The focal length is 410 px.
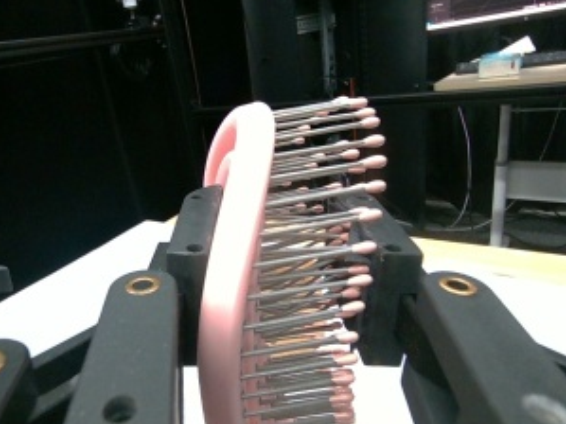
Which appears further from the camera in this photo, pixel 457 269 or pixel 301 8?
pixel 301 8

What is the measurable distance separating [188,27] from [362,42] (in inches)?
32.97

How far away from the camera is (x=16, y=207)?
1.147 metres

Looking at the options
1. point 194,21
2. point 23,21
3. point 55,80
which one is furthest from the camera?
point 194,21

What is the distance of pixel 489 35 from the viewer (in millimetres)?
1766

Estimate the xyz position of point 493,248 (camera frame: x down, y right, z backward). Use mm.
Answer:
(45, 253, -525)

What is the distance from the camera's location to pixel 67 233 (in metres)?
1.299

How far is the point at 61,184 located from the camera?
1266 mm

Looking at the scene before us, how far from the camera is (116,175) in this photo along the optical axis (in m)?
1.442

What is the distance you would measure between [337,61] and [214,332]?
2140 millimetres

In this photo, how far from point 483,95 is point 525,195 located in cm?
74.3

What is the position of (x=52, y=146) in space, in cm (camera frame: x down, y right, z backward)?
(-20.6, -72.6, -122.5)

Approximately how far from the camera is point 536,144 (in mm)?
1567

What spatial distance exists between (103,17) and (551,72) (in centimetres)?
133.6

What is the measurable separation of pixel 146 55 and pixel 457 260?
4.406 feet

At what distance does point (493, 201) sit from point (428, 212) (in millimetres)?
315

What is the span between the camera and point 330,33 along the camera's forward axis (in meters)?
2.007

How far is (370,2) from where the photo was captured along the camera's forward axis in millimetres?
1793

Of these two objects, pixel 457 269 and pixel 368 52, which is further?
pixel 368 52

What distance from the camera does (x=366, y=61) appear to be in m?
1.933

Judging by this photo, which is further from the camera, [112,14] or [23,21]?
[112,14]

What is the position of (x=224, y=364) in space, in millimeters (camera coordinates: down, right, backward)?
(28, -11, -75)

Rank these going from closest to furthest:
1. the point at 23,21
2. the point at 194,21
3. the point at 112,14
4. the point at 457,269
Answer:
the point at 457,269 < the point at 23,21 < the point at 112,14 < the point at 194,21
